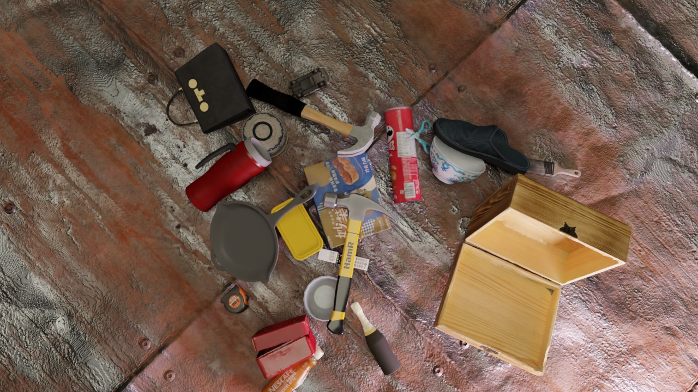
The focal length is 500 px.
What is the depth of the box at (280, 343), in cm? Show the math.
Opposite edges: (256, 359), (314, 337)
Real size across the view ≈ 14.2 cm
Apparent size = sqrt((314 - 256)^2 + (359 - 337)^2) = 62 px
Distance from the camera = focal length * real size / apparent size = 500 * 14.2 / 62 = 114.5 cm
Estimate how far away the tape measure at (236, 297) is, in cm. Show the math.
Opposite edges: (226, 310), (245, 292)
Real size across the view ≈ 6.2 cm
Apparent size = sqrt((245 - 226)^2 + (310 - 292)^2) = 26 px
Distance from the camera = focal length * real size / apparent size = 500 * 6.2 / 26 = 119.2 cm
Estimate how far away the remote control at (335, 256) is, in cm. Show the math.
Opposite edges: (318, 253), (368, 265)
Real size across the view ≈ 12.5 cm
Apparent size = sqrt((368 - 318)^2 + (265 - 253)^2) = 51 px
Distance from the camera = focal length * real size / apparent size = 500 * 12.5 / 51 = 122.5 cm
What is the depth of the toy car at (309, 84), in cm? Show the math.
Opposite edges: (290, 92), (328, 73)
Real size across the view ≈ 10.7 cm
Apparent size = sqrt((328 - 290)^2 + (92 - 73)^2) = 42 px
Distance from the camera = focal length * real size / apparent size = 500 * 10.7 / 42 = 127.4 cm
